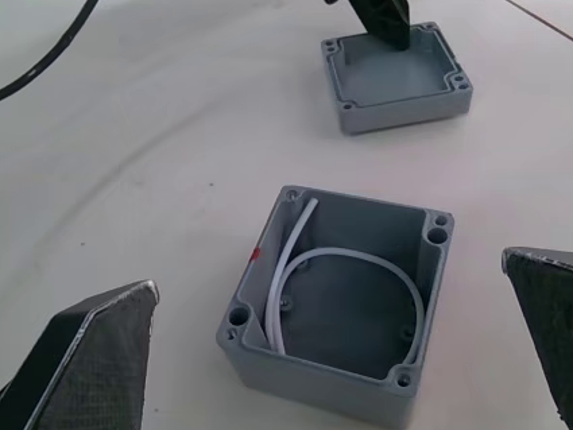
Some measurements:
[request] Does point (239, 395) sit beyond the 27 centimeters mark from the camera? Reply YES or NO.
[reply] NO
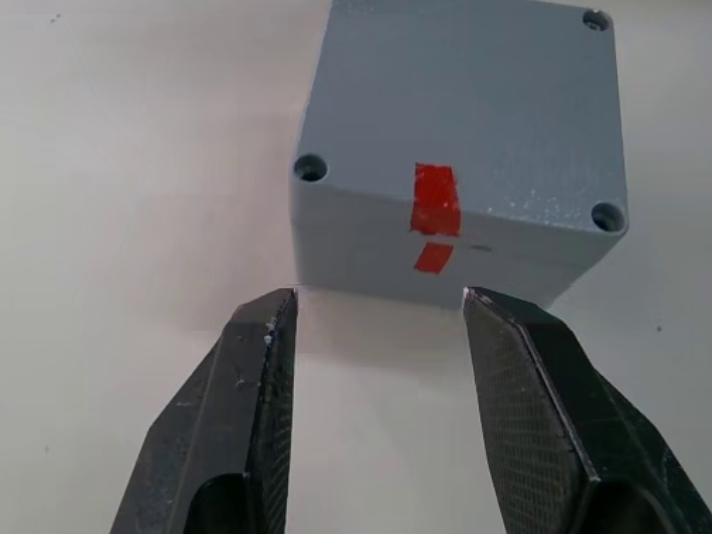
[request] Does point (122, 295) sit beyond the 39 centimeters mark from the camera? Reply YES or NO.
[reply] NO
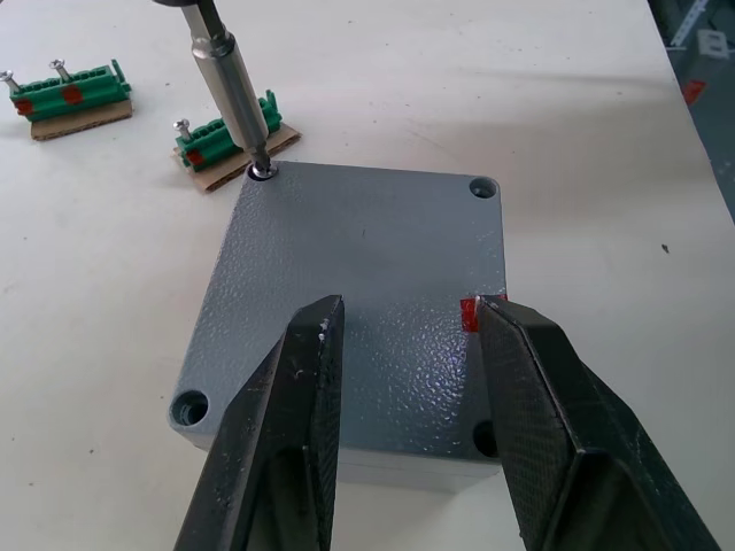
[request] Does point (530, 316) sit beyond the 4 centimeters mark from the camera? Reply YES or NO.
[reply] YES
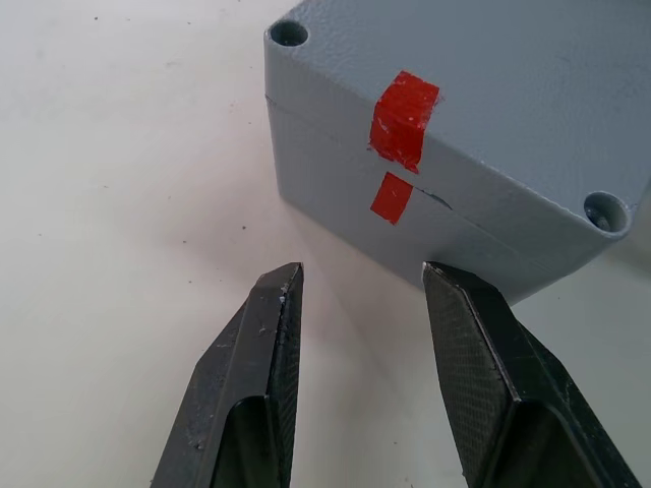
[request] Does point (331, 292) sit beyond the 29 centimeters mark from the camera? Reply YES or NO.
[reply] NO
